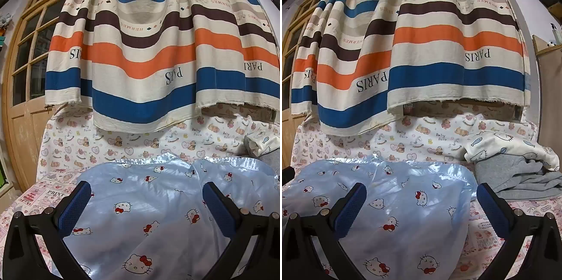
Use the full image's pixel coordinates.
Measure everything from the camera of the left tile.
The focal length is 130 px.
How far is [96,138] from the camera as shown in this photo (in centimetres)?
44.8

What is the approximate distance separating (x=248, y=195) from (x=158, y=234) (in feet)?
0.635

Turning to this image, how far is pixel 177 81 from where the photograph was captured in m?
0.377

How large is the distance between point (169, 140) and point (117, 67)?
0.921ft

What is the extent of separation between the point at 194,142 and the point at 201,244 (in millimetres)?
358

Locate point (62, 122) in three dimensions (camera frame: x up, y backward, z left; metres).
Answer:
(0.068, -0.444, 0.299)

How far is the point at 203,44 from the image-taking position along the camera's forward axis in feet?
0.890

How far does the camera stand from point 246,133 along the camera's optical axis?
399 mm

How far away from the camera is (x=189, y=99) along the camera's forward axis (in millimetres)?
397

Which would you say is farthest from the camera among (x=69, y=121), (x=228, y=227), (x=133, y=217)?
(x=69, y=121)

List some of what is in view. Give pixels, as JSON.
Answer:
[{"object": "bed", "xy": [27, 197]}]

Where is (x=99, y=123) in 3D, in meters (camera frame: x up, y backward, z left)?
(0.049, -0.372, 0.117)

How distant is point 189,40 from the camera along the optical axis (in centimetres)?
32.3

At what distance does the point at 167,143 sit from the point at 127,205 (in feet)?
0.899

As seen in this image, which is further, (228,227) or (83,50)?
(83,50)

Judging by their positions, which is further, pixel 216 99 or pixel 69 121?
pixel 69 121

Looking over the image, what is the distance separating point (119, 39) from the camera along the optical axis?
0.941 feet

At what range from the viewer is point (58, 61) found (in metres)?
0.313
